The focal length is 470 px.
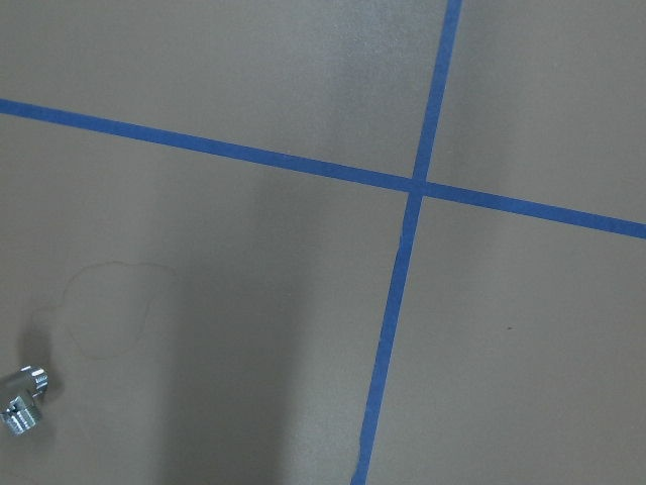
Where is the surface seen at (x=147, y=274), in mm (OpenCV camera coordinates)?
(-124, 24, 329)

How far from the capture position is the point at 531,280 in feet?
1.062

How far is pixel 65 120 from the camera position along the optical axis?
0.332 meters

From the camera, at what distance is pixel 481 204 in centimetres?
32.6

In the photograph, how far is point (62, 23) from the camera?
1.096ft

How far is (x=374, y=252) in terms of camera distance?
326 mm

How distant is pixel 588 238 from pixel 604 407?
117 millimetres

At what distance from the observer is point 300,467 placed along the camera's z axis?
0.324m

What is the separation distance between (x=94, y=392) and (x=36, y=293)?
81 millimetres

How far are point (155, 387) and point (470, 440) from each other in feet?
0.729

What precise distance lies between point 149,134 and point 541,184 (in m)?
0.278

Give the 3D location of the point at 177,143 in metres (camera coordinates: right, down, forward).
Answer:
(-0.104, -0.069, 0.330)

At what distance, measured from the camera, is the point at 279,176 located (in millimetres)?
329

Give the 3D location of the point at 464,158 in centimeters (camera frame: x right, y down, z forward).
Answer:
(9.9, -5.8, 32.6)

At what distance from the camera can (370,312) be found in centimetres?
32.5

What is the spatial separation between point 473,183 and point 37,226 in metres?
0.310

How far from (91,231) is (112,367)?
9.7 centimetres

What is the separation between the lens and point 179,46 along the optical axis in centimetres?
33.2
